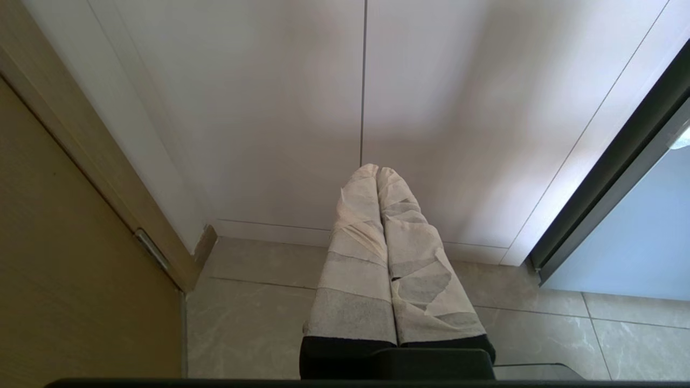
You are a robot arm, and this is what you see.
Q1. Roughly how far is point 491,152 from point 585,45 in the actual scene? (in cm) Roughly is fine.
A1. approx. 26 centimeters

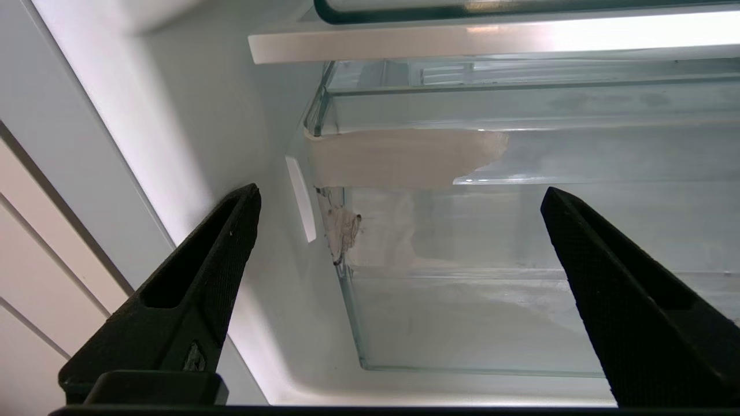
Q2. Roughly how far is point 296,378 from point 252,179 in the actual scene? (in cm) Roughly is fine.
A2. approx. 10 centimeters

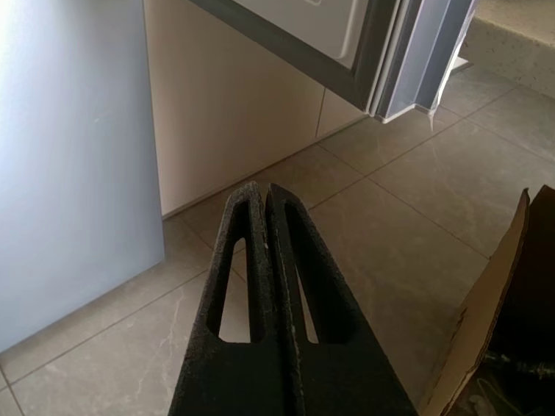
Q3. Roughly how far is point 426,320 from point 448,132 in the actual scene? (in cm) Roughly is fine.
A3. approx. 81 centimeters

